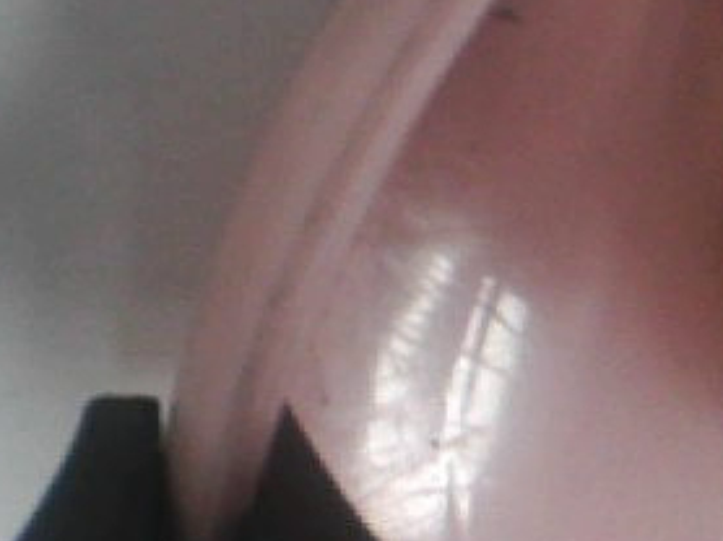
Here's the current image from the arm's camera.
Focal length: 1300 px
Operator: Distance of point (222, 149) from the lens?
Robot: around 14.0 centimetres
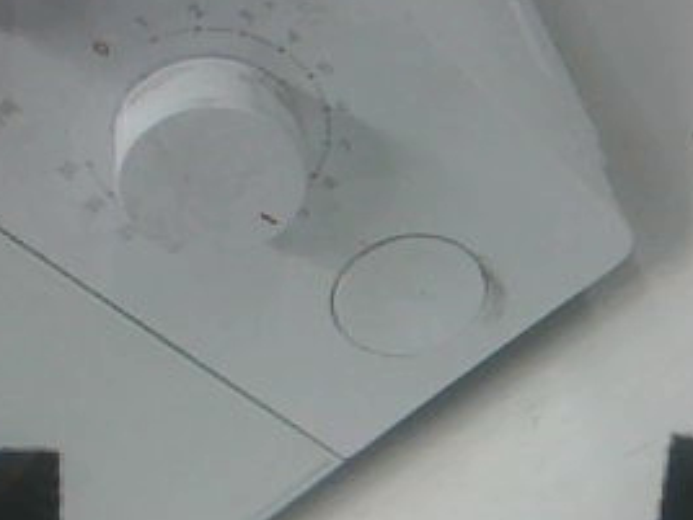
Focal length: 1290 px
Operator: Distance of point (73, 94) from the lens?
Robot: around 25.0 centimetres
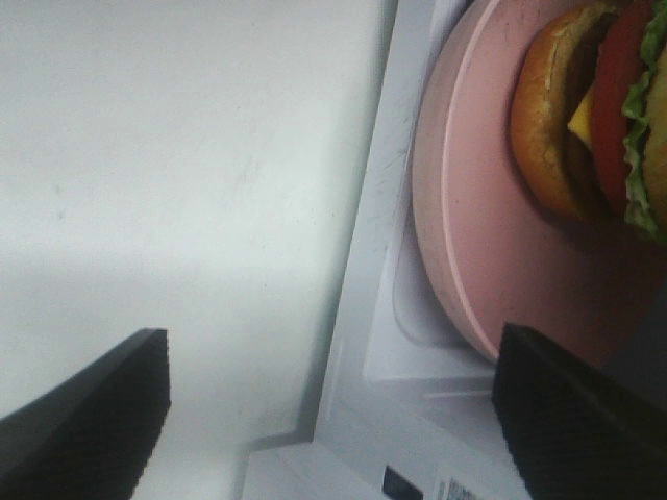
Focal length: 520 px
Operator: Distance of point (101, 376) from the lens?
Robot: around 9.2 centimetres
